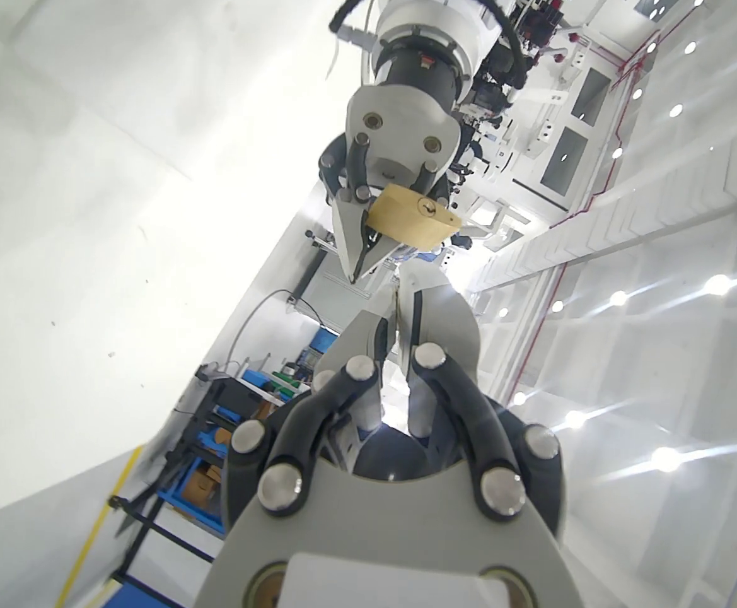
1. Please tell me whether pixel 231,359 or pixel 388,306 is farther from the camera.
It would be pixel 231,359.
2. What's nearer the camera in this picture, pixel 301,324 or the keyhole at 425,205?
It looks like the keyhole at 425,205 is nearer.
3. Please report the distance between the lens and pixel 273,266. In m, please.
Pixel 273,266 sits about 2.51 metres away.
